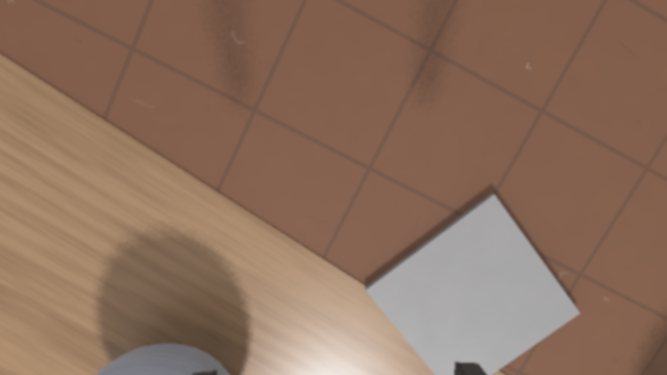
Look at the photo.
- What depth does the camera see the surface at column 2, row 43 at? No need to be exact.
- It's roughly 184 millimeters from the lens.
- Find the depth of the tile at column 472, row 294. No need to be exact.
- It's 197 millimeters away.
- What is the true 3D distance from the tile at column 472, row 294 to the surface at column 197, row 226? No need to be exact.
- 127 millimeters
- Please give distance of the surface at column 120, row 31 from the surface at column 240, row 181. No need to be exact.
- approx 77 millimeters
